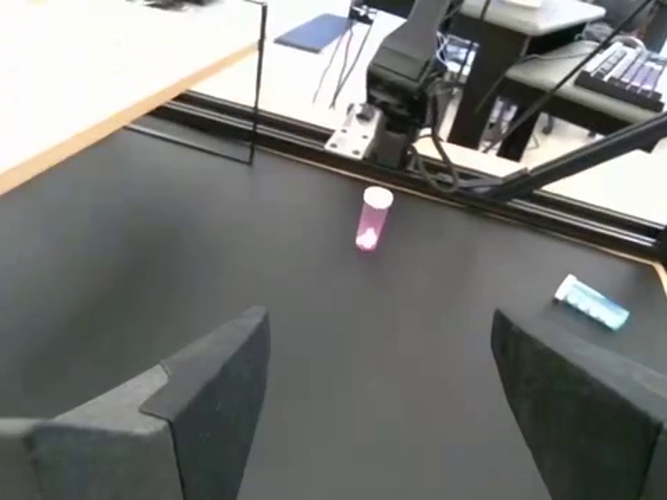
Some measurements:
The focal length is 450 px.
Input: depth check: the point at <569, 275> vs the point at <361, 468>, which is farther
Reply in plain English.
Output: Between the point at <569, 275> and the point at <361, 468>, the more distant from the lens is the point at <569, 275>.
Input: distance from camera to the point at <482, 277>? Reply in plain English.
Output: The range from the camera to the point at <482, 277> is 0.465 meters.
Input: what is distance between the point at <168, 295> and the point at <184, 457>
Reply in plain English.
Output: distance from the point at <168, 295> to the point at <184, 457> is roughly 0.331 meters
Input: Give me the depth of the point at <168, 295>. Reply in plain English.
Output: In camera coordinates, the point at <168, 295> has a depth of 0.374 meters.
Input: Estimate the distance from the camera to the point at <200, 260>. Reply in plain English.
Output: The scene depth at the point at <200, 260> is 0.414 meters.
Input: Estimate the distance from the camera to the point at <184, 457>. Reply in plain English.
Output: In this image, the depth of the point at <184, 457> is roughly 0.064 meters.
